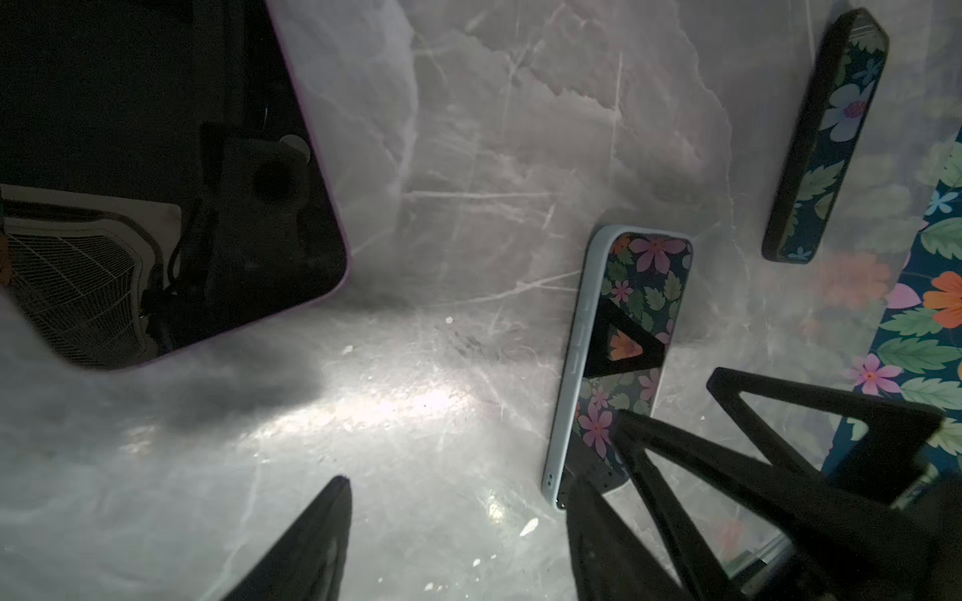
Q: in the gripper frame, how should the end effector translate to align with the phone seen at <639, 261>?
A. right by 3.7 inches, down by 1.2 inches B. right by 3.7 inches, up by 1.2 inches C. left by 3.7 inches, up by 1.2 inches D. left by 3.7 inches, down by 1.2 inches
B. right by 3.7 inches, up by 1.2 inches
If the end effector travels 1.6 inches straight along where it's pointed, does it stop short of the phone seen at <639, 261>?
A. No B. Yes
B. Yes
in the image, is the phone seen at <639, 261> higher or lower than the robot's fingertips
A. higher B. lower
A. higher
